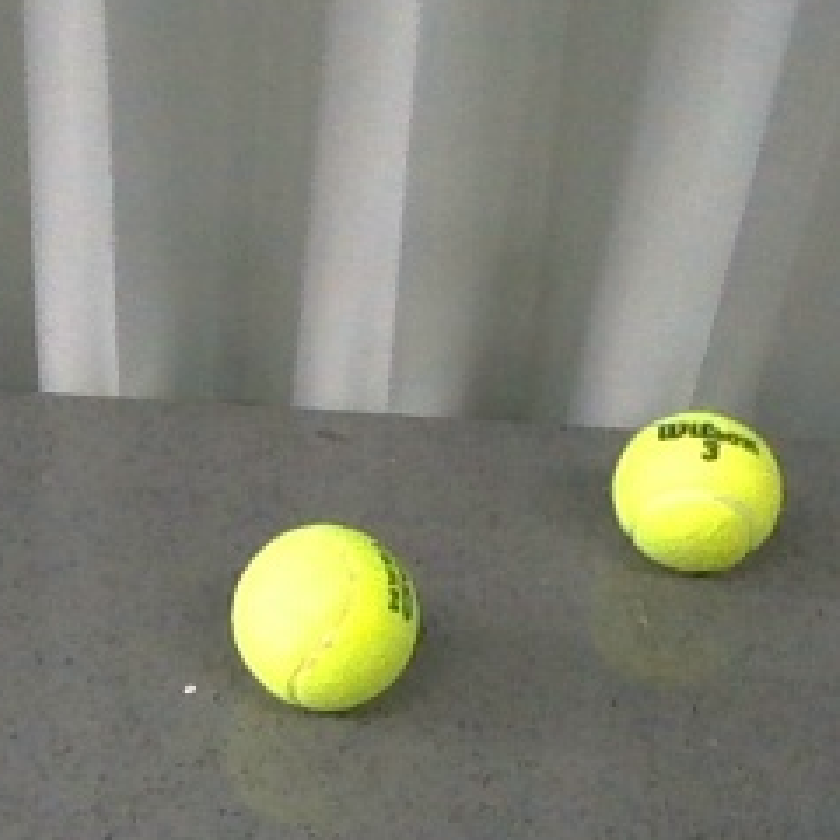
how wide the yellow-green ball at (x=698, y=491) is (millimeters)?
about 68 mm
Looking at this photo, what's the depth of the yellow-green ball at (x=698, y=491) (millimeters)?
about 572 mm
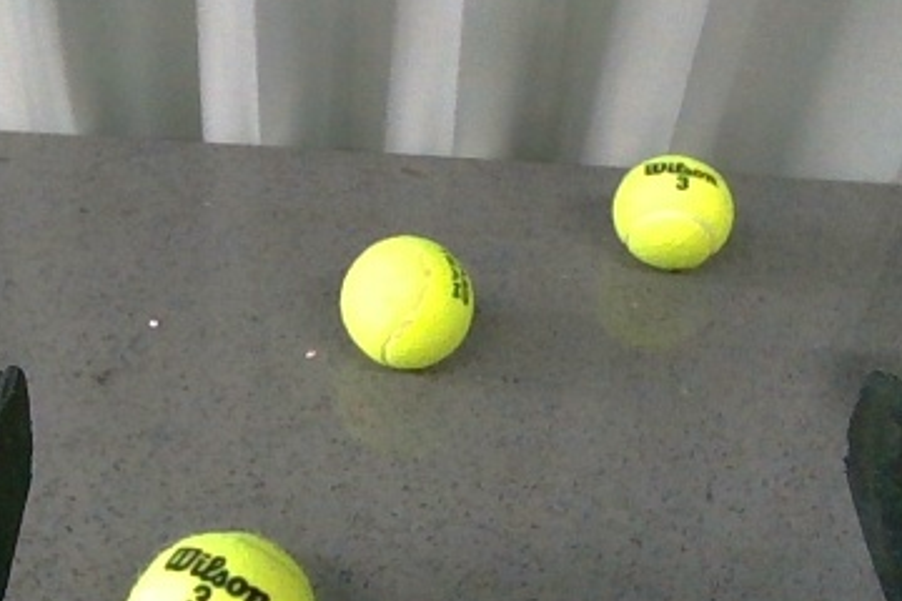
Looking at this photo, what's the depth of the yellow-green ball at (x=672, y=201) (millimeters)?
about 574 mm
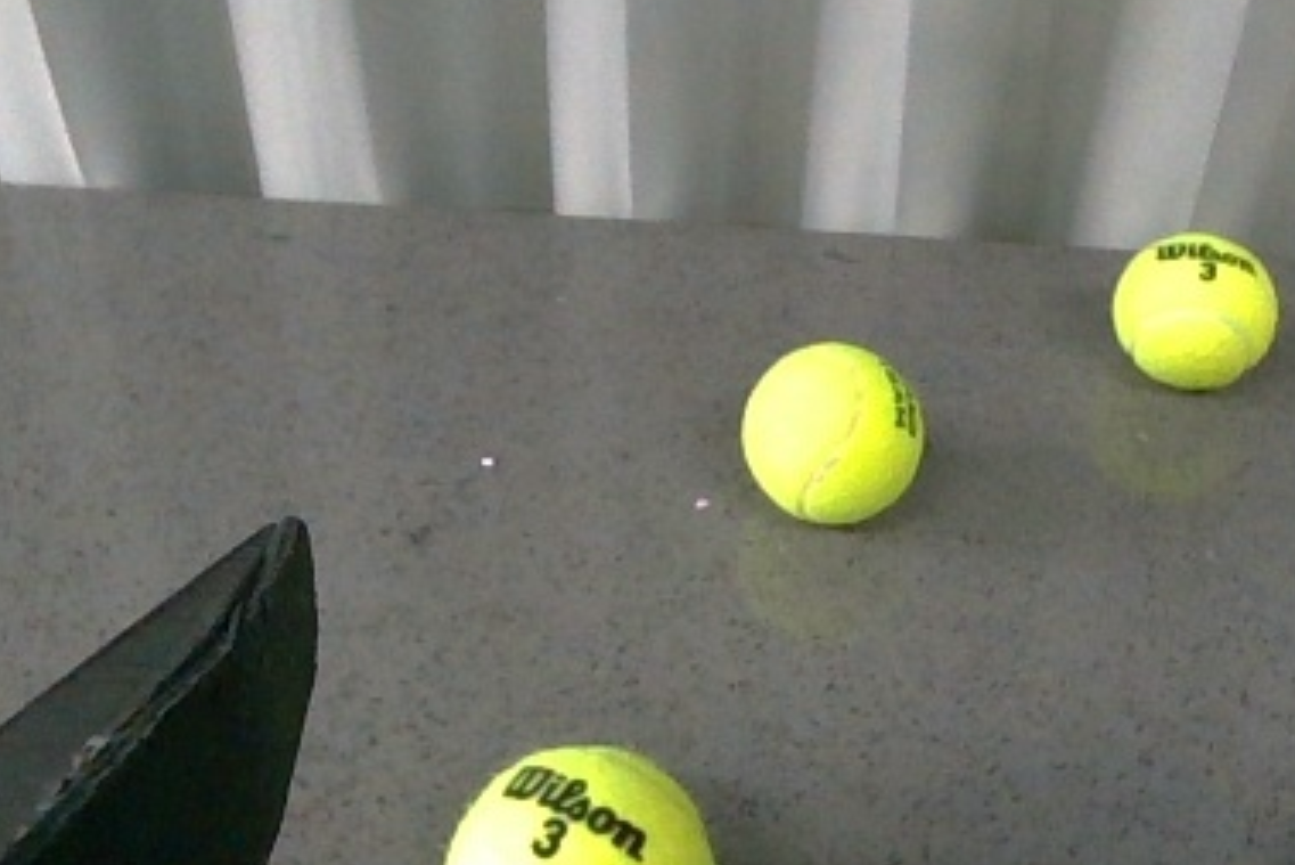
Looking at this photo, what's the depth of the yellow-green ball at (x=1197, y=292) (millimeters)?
about 574 mm
